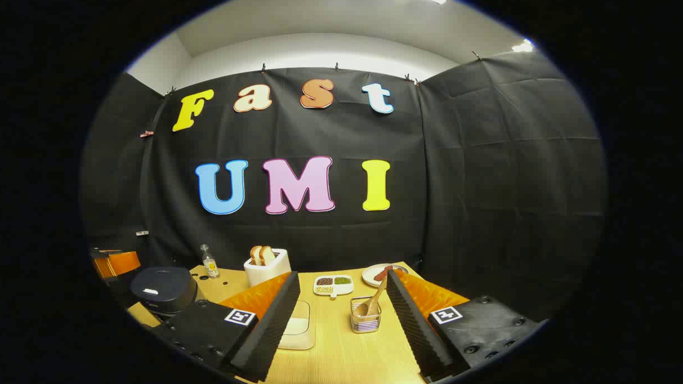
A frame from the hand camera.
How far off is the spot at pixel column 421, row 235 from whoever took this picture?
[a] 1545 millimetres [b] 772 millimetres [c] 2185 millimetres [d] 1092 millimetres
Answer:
[d] 1092 millimetres
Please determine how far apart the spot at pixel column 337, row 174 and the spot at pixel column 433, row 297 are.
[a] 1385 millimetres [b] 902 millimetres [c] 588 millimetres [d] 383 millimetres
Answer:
[b] 902 millimetres
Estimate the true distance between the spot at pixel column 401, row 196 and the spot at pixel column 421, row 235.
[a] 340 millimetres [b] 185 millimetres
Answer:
[a] 340 millimetres
